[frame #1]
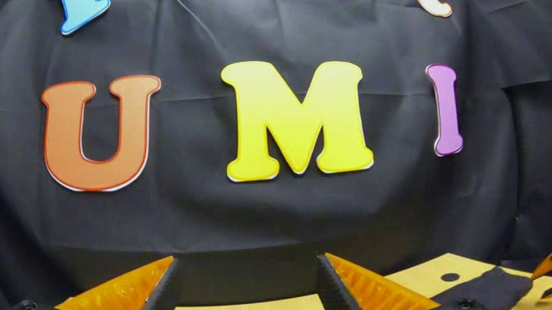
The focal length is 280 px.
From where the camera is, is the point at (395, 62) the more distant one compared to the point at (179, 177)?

yes

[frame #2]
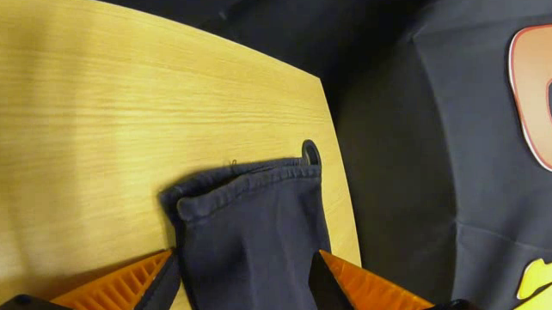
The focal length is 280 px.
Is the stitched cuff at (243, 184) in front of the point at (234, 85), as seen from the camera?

yes

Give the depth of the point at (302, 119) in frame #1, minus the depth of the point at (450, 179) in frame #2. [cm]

25.4 centimetres

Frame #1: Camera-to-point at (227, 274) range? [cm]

approximately 55.0 centimetres

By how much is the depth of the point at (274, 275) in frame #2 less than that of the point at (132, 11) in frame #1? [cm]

39.6 centimetres

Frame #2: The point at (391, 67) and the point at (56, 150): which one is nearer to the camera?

the point at (56, 150)

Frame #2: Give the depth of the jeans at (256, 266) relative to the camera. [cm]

approximately 18.8 centimetres

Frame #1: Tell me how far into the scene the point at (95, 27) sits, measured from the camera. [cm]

approximately 56.7 centimetres

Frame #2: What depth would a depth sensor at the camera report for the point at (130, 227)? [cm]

approximately 13.0 centimetres

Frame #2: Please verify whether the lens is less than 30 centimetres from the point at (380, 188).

no

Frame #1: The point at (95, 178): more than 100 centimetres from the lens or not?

no

